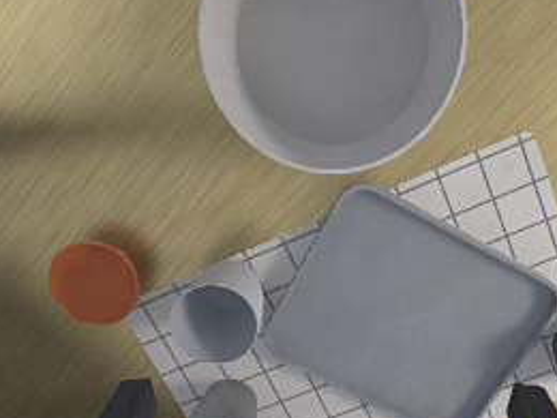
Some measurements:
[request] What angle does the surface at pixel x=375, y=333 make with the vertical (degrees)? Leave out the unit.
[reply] 90
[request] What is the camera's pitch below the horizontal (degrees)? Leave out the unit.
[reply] 75
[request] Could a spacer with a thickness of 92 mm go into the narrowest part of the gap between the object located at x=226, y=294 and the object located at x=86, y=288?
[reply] no
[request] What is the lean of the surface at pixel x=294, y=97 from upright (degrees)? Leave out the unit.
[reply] 90
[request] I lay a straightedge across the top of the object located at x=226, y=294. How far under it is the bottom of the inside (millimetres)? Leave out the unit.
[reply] 86
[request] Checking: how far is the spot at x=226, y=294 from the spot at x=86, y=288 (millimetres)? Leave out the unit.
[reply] 137
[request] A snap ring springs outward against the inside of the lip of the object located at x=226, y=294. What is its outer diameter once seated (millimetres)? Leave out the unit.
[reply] 72
